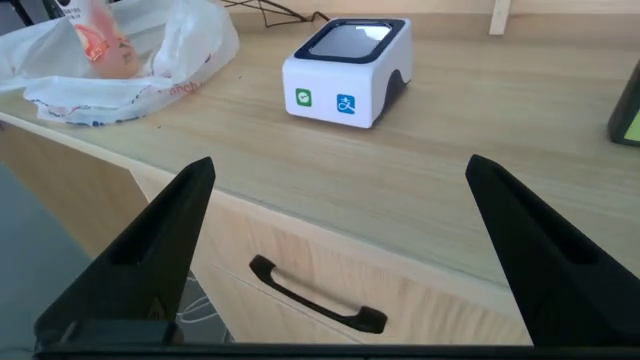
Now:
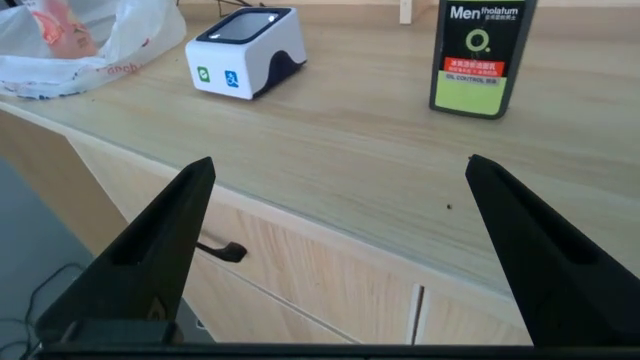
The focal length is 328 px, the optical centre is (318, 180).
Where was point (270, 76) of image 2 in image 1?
[386, 100]
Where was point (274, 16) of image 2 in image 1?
[387, 29]
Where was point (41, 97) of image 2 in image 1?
[95, 123]
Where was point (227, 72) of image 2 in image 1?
[341, 96]
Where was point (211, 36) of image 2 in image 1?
[312, 53]
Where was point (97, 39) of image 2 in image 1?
[140, 53]
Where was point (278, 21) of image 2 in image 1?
[396, 35]
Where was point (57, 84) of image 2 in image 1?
[115, 108]
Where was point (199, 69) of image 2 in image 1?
[298, 91]
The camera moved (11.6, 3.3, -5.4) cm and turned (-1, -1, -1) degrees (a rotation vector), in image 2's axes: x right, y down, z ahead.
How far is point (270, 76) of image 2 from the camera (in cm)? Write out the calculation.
In image 1: (386, 100)
Lens distortion: small
Without the rotation = (386, 100) rotated by (1, 1, 1) degrees = (394, 95)
Disparity in x = 394 − 270 = 124 px
Pixels from centre = 394 − 318 = 76 px
Depth = (focal length × move right − pixels from centre × move ahead) ÷ disparity = (328 × 11.6 − 76 × (-5.4)) ÷ 124 = (3804.8 − (-410.4)) ÷ 124 = 4215.2 ÷ 124 = 34.0 cm
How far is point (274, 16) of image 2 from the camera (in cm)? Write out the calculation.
In image 1: (387, 29)
Lens distortion: small
Without the rotation = (387, 29) rotated by (1, 1, 1) degrees = (396, 23)
Disparity in x = 396 − 274 = 122 px
Pixels from centre = 396 − 318 = 78 px
Depth = (focal length × move right − pixels from centre × move ahead) ÷ disparity = (328 × 11.6 − 78 × (-5.4)) ÷ 122 = (3804.8 − (-421.2)) ÷ 122 = 4226 ÷ 122 = 34.6 cm
